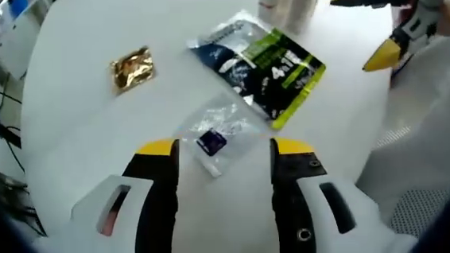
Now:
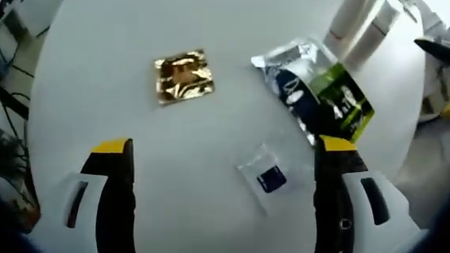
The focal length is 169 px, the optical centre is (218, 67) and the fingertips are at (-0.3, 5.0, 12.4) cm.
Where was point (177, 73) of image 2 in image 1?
[127, 67]
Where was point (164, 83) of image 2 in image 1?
[118, 77]
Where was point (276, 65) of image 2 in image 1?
[208, 43]
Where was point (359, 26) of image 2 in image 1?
out of view
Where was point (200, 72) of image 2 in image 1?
[145, 63]
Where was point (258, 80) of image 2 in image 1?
[195, 59]
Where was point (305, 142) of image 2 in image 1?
[242, 102]
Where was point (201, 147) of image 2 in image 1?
[148, 122]
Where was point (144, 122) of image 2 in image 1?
[105, 112]
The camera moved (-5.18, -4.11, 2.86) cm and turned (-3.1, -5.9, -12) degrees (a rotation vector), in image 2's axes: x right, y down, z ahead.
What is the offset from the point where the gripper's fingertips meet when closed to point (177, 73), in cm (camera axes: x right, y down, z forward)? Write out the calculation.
Same point in image 1: (127, 67)
Lens distortion: too large to triangulate
Depth by eye ≈ 19.2 cm
Right of the camera ≈ -4.8 cm
Down from the camera ≈ 0.6 cm
Offset = (right, down, depth) − fingertips = (-4.8, 0.6, 19.2) − (-0.3, 5.0, 12.4) = (-4.5, -4.4, 6.8) cm
Between the fingers? no
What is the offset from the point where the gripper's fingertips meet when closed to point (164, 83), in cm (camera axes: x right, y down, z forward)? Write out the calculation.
Same point in image 1: (118, 77)
Lens distortion: large, but it mostly cancels out here
With the camera's turn undone = (118, 77) rotated by (3.1, 5.9, 12) degrees = (141, 49)
Shift in y = 49 − 83 = -34 px
Pixels from centre = 49 − 67 = -18 px
Depth = (focal length × move down − pixels from centre × move ahead) / shift = (169 × (-4.11) − (-18) × 2.86) / (-34) = (-694.59 − (-51.48)) / (-34) = -643.11 / (-34) = 18.9 cm
Right of the camera ≈ -6.3 cm
Down from the camera ≈ 1.8 cm
Offset = (right, down, depth) − fingertips = (-6.3, 1.8, 18.9) − (-0.3, 5.0, 12.4) = (-6.0, -3.2, 6.5) cm
Between the fingers? no
